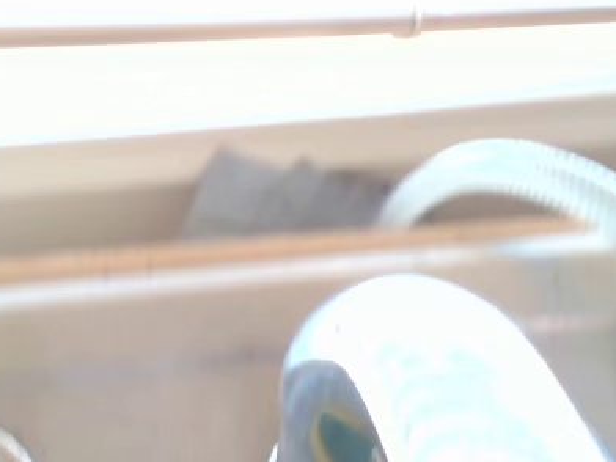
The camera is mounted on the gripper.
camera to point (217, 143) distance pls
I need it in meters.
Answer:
0.495 m
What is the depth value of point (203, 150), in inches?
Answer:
19.5 in
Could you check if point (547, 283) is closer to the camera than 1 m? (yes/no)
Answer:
Yes
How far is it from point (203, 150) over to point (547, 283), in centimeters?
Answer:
19.0 cm
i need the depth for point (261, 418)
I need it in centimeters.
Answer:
43.6 cm
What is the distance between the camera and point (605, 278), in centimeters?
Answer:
48.6 cm
